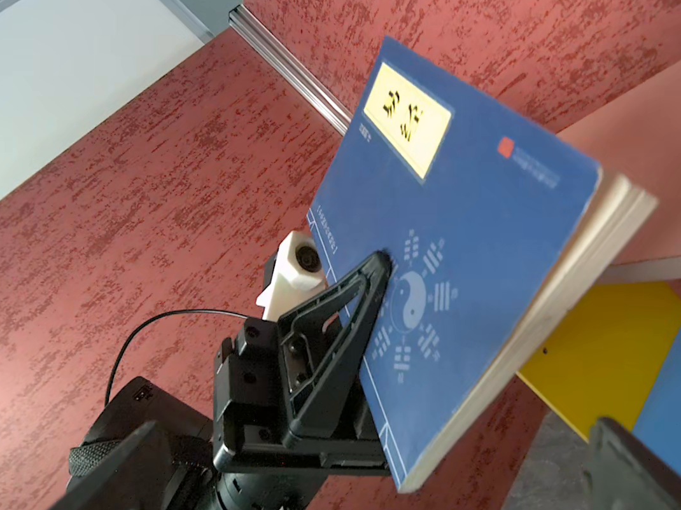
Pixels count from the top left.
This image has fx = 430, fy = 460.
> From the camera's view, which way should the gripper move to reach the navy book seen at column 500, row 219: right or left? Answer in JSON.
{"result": "right"}
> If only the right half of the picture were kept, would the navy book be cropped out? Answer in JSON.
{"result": "no"}
